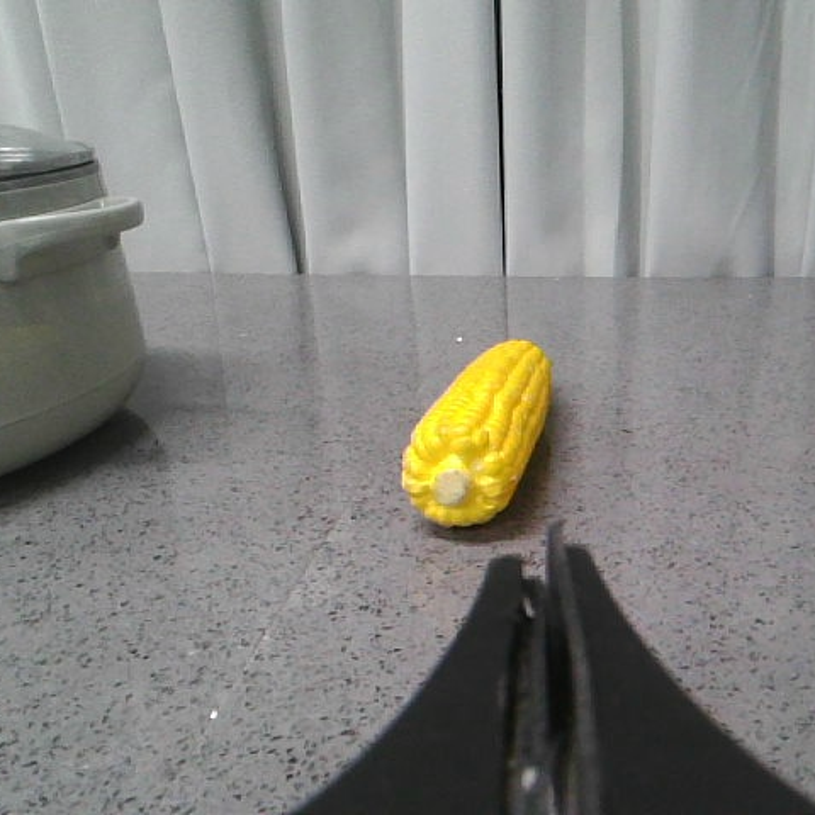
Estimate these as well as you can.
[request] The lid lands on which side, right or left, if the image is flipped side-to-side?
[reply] right
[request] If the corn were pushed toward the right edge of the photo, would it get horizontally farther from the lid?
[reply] yes
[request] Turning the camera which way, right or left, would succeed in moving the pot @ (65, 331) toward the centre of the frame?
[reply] left
